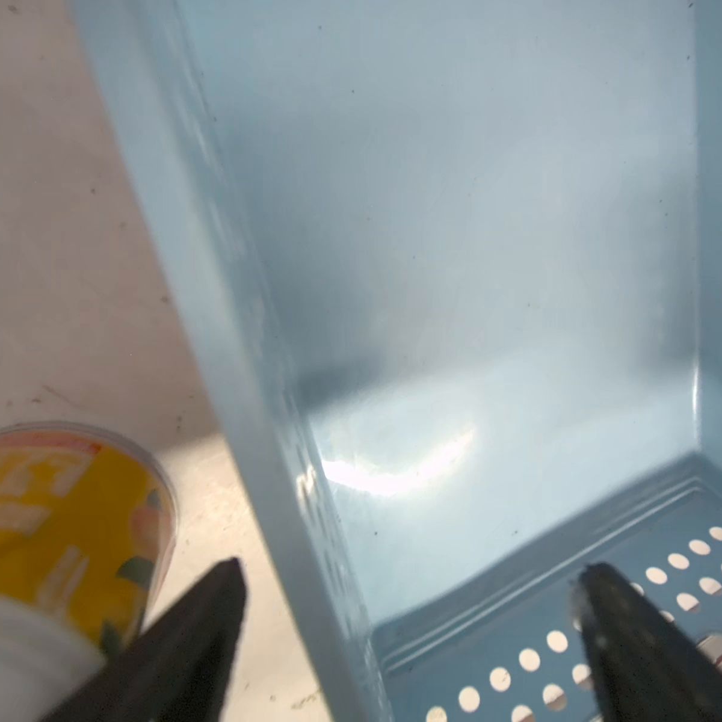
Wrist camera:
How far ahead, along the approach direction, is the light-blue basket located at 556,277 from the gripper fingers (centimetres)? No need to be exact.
approx. 10 centimetres
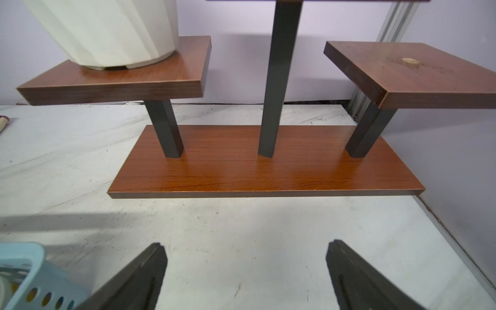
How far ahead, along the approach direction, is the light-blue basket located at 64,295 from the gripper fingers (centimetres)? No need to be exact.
approx. 2 centimetres
